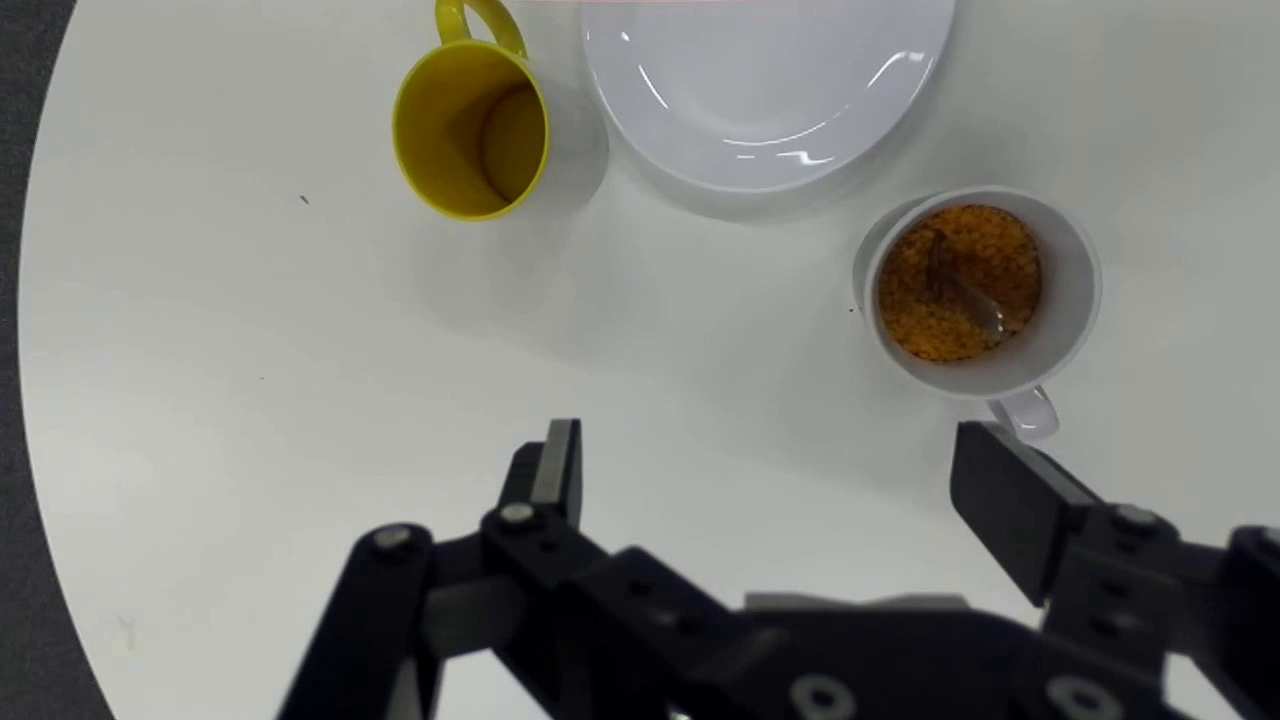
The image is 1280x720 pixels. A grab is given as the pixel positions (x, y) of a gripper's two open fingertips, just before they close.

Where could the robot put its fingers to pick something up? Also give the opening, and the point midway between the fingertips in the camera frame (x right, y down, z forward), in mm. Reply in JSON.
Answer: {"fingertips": [[529, 225], [558, 71]], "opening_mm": 90, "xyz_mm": [-51, -124, 408]}

